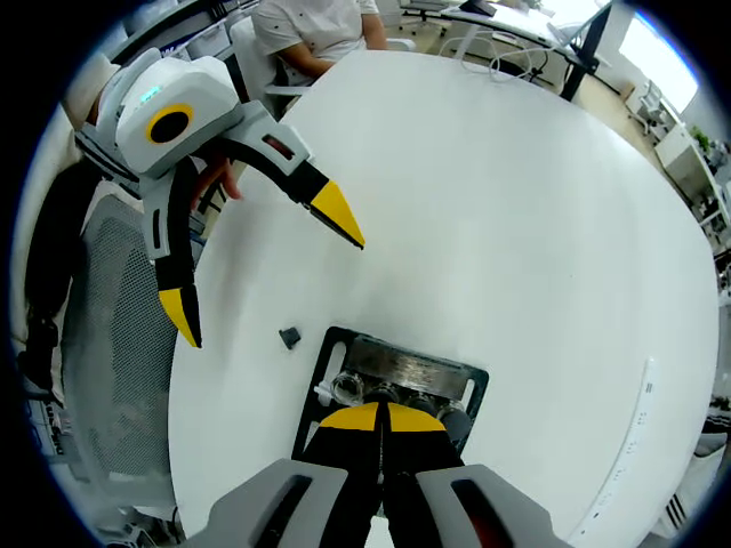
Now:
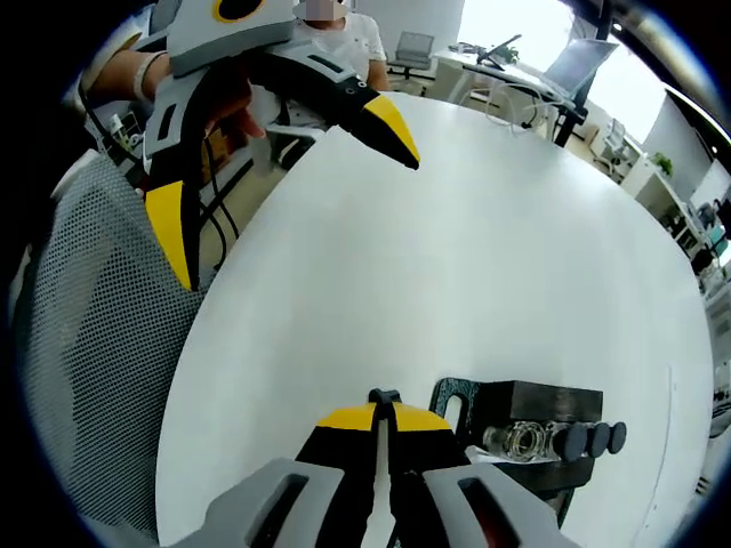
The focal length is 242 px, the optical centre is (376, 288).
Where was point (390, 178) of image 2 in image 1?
[329, 152]
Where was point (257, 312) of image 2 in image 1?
[225, 274]
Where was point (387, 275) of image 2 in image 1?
[306, 243]
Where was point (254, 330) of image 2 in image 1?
[223, 287]
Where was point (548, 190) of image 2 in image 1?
[513, 146]
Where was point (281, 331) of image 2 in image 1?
[237, 287]
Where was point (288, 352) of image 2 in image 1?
[240, 301]
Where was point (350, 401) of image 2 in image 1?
[272, 335]
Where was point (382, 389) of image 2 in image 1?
[291, 329]
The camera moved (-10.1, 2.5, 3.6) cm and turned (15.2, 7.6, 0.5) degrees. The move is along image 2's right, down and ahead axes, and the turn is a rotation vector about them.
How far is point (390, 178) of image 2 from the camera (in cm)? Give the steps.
Match in image 1: (329, 152)
Lens distortion: too large to triangulate
Depth ≈ 22.6 cm
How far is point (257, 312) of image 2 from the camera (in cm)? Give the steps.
Match in image 1: (225, 274)
Lens distortion: too large to triangulate
Depth ≈ 15.4 cm
